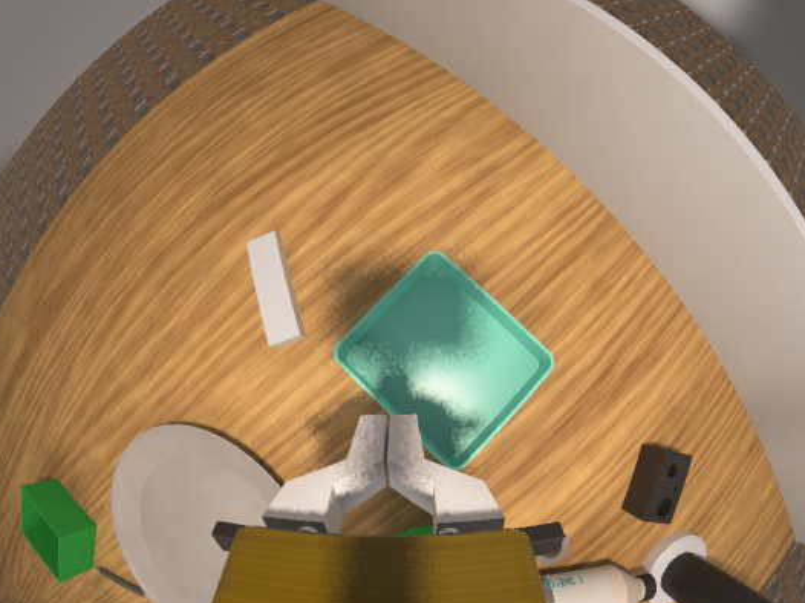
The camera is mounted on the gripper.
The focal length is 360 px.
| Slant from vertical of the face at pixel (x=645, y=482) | 0° |
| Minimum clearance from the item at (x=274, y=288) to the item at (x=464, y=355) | 3.8 centimetres |
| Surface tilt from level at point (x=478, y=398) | 0° |
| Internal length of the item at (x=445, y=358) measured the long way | 13.4 centimetres |
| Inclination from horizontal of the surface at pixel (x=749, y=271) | 90° |
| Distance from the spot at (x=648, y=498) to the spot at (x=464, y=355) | 21.8 centimetres |
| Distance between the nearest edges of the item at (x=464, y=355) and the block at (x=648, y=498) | 13.7 centimetres |
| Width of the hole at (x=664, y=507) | 1.9 centimetres |
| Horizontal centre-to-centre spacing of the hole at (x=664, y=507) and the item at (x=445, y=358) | 24.8 centimetres |
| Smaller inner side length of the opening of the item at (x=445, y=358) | 11.7 centimetres |
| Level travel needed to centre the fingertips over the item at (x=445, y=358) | 4.7 centimetres |
